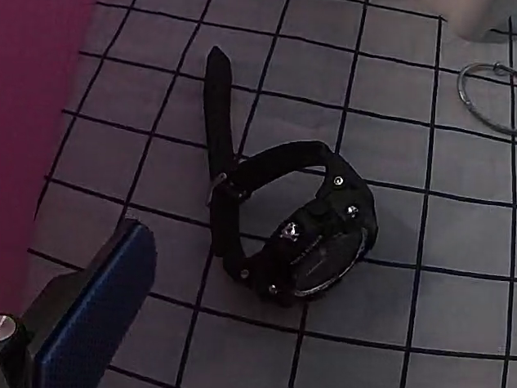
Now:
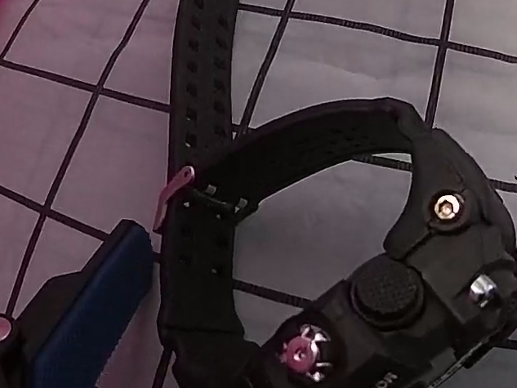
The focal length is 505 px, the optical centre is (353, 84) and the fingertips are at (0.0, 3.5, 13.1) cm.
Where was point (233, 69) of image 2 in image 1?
[231, 122]
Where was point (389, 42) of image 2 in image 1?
[316, 108]
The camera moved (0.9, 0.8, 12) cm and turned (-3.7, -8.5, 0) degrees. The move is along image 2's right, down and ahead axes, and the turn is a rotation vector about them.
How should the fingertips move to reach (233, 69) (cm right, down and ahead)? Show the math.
In image 1: (231, 122)
Lens distortion: small
Without the rotation = (231, 122) rotated by (3.7, 8.5, 0) degrees = (308, 89)
Shift in x = 308 - 233 = 75 px
Pixels from centre = 308 - 353 = -45 px
Depth = (focal length * move right - pixels from centre * move ahead) / shift = (505 * 0.9 - (-45) * 12) / 75 = (454.5 - (-540)) / 75 = 994.5 / 75 = 13.3 cm
Right of the camera = (x - centre x) * depth / focal length = (233 - 353) * 13.3 / 505 = -3.2 cm
Down from the camera = (y - centre y) * depth / focal length = (69 - 84) * 13.3 / 505 = -0.4 cm
From the fingertips = (right, down, depth) - fingertips = (-3.2, -0.4, 13.3) - (0.0, 3.5, 13.1) = (-3.2, -3.9, 0.2) cm
Between the fingers? no
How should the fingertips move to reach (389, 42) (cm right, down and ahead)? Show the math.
In image 1: (316, 108)
Lens distortion: too large to triangulate
Estimated depth ≈ 14.1 cm
Right of the camera = (x - centre x) * depth / focal length = (389 - 353) * 14.1 / 505 = 1.0 cm
Down from the camera = (y - centre y) * depth / focal length = (42 - 84) * 14.1 / 505 = -1.2 cm
From the fingertips = (right, down, depth) - fingertips = (1.0, -1.2, 14.1) - (0.0, 3.5, 13.1) = (1.0, -4.7, 1.0) cm
Between the fingers? no
